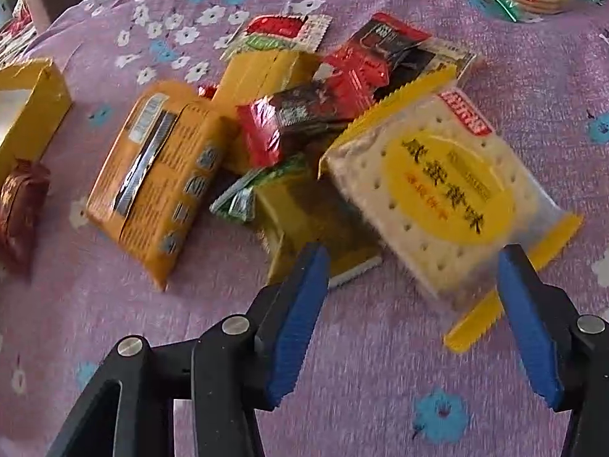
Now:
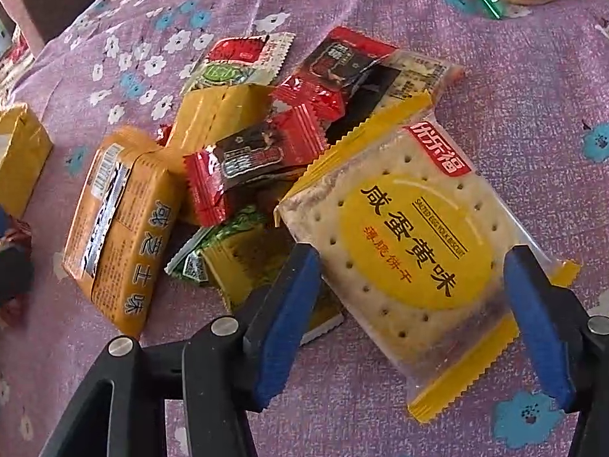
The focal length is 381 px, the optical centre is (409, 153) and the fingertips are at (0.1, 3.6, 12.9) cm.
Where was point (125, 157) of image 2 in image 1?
[171, 105]
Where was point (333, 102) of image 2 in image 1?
[379, 71]
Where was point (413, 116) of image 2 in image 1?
[444, 85]
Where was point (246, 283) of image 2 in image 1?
[300, 218]
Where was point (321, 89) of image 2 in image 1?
[369, 59]
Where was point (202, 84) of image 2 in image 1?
[246, 50]
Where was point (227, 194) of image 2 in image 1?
[281, 139]
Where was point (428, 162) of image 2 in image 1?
[457, 123]
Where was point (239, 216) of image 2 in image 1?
[290, 161]
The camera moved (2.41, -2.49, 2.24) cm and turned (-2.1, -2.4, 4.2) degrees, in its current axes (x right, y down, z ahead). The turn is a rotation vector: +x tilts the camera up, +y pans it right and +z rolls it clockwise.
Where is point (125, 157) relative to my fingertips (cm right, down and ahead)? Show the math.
Same point in image 1: (171, 105)
Lens distortion: too large to triangulate
Estimated depth ≈ 15.1 cm
Right of the camera ≈ -14.2 cm
Down from the camera ≈ 0.2 cm
Offset = (right, down, depth) − fingertips = (-14.2, 0.2, 15.1) − (0.1, 3.6, 12.9) = (-14.3, -3.4, 2.2) cm
Between the fingers? no
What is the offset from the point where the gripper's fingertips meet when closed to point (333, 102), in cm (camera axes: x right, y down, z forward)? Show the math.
Same point in image 1: (379, 71)
Lens distortion: small
With the camera's turn undone = (379, 71) rotated by (2.1, 2.4, -4.2) degrees = (388, 58)
Shift in x = 388 − 333 = 55 px
Pixels from centre = 388 − 409 = -21 px
Depth = (focal length × move right − pixels from centre × move ahead) ÷ shift = (381 × 2.41 − (-21) × 2.24) ÷ 55 = (918.21 − (-47.04)) ÷ 55 = 965.25 ÷ 55 = 17.6 cm
Right of the camera = (x − centre x) × depth ÷ focal length = (333 − 409) × 17.6 ÷ 381 = -3.5 cm
Down from the camera = (y − centre y) × depth ÷ focal length = (102 − 153) × 17.6 ÷ 381 = -2.4 cm
Offset = (right, down, depth) − fingertips = (-3.5, -2.4, 17.6) − (0.1, 3.6, 12.9) = (-3.6, -6.0, 4.7) cm
Between the fingers? no
